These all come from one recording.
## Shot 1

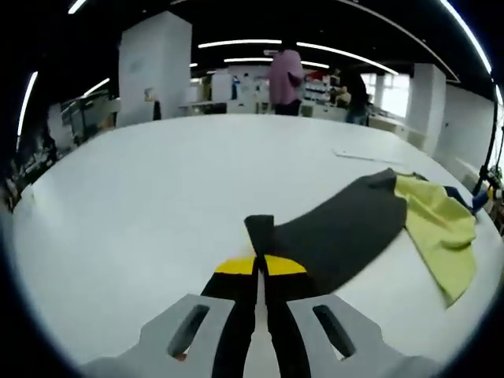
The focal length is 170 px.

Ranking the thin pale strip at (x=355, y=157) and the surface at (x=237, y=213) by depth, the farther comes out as the thin pale strip at (x=355, y=157).
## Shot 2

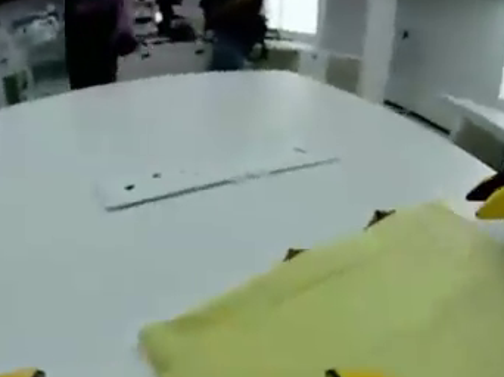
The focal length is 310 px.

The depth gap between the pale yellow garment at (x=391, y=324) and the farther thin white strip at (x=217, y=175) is 0.15 metres.
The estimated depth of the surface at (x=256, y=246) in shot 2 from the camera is 0.24 metres.
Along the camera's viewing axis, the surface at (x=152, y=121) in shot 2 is 0.47 metres out.
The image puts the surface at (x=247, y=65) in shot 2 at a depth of 2.08 metres.
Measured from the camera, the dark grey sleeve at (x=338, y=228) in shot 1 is 0.19 metres away.
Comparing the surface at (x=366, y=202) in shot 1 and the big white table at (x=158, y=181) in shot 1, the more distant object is the big white table at (x=158, y=181) in shot 1.
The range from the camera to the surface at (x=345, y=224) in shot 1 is 0.20 metres.
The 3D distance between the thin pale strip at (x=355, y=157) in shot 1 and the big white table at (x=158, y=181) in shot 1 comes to 0.50 metres.
